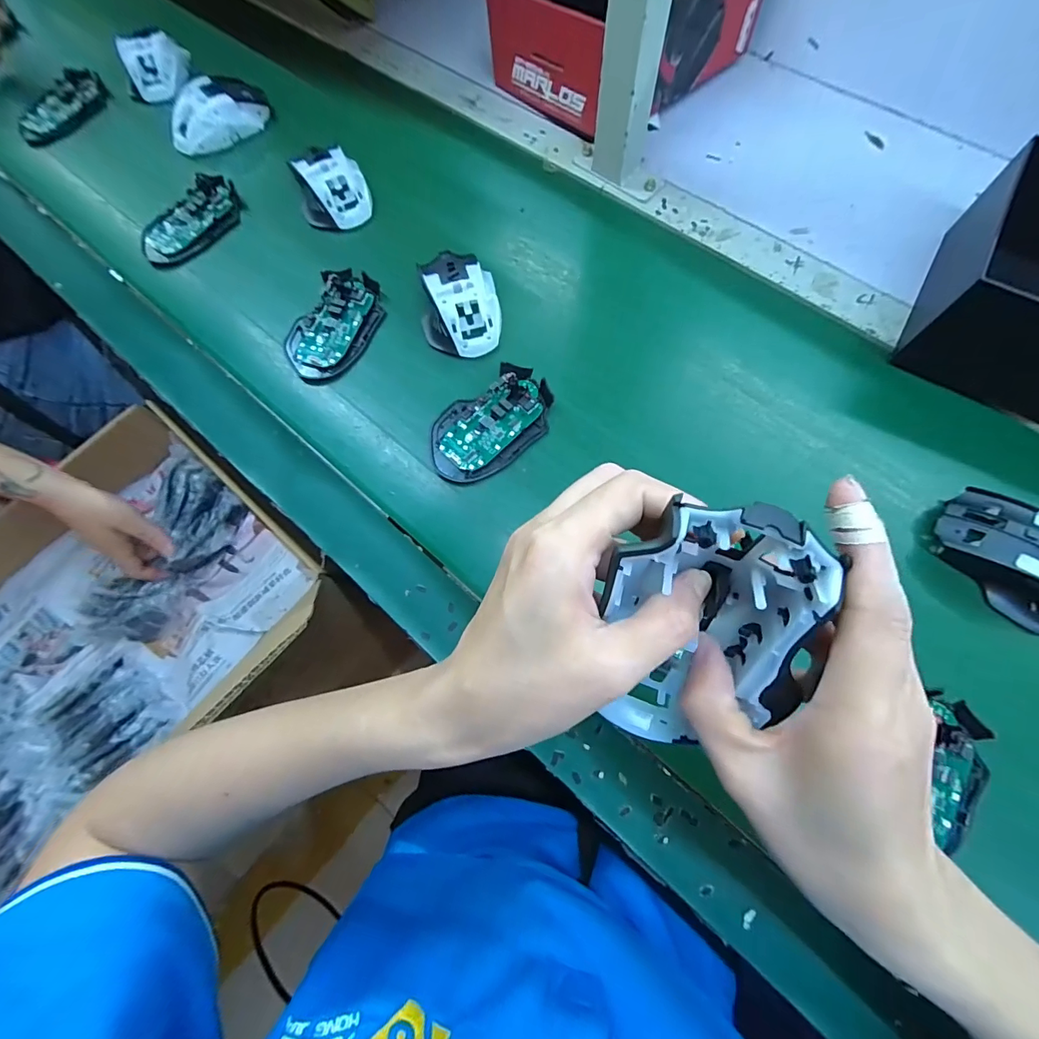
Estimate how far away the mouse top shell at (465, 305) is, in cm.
41.5
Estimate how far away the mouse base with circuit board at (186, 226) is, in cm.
47.2
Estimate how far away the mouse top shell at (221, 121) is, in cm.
51.6
